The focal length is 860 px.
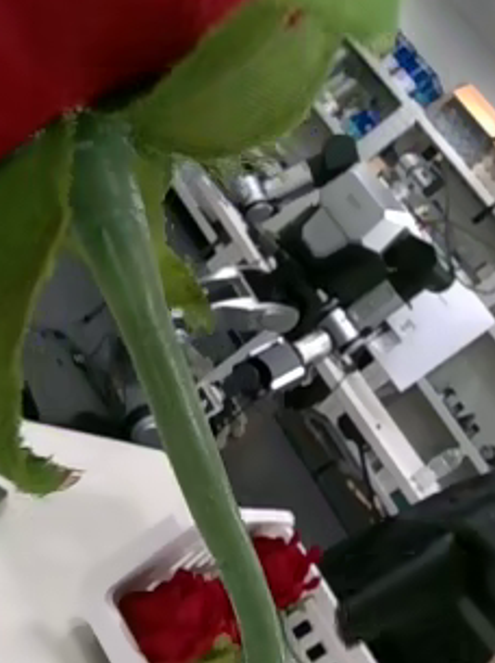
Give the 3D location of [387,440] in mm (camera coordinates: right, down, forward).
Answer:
(523, 409, 3149)

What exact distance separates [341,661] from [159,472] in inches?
12.11

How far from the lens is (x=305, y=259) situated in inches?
90.48

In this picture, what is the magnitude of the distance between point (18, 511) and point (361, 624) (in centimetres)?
40.2

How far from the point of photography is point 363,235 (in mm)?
2200

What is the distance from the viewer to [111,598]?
0.607 meters

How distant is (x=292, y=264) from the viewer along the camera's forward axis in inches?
92.05

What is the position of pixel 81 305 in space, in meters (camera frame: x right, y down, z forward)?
(-0.699, -0.103, 3.648)

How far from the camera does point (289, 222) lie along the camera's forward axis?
2424 mm

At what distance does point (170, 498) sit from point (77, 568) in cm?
27.1

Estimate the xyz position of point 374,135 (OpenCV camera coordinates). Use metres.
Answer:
(0.919, -1.398, 6.284)

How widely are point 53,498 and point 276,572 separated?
8.26 inches

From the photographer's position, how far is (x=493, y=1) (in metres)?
5.910

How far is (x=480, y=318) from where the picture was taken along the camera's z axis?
3.041 m

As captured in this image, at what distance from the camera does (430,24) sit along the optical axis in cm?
645.4

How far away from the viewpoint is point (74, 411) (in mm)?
2416
